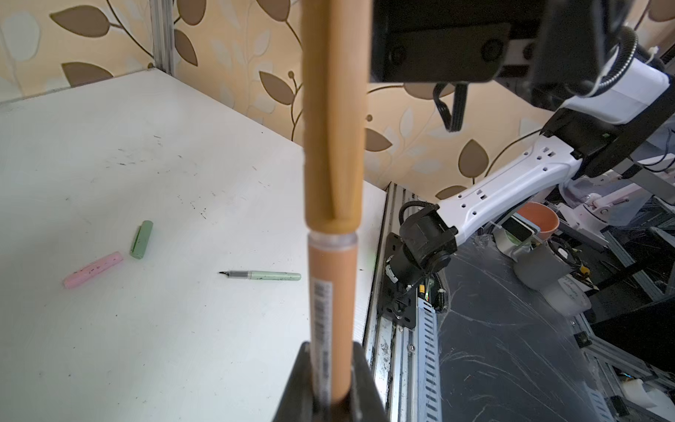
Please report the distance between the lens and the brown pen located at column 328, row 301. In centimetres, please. around 5.6 centimetres
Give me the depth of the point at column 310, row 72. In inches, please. around 1.7 inches
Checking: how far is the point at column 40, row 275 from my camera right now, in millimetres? around 280 millimetres
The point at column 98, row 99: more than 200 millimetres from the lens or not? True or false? true
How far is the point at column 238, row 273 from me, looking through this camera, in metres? around 0.370 metres
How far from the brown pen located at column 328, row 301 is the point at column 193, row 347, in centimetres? around 32.3 centimetres
